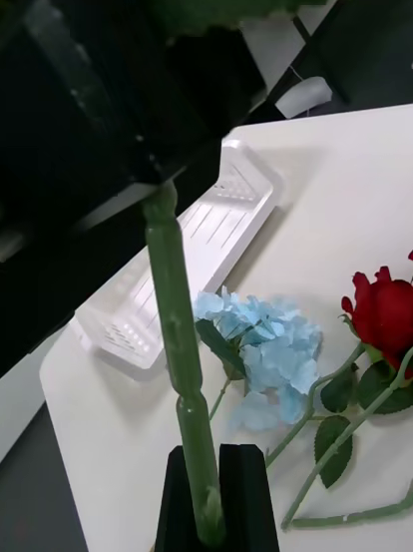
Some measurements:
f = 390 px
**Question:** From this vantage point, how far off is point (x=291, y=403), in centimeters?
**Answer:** 38.8cm

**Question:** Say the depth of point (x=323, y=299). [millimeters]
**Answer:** 450mm

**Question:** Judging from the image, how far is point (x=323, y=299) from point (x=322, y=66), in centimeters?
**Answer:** 194.8cm

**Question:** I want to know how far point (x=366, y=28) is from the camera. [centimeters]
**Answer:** 220.2cm

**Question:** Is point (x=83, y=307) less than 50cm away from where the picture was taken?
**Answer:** no

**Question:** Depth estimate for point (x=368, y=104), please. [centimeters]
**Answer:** 181.1cm

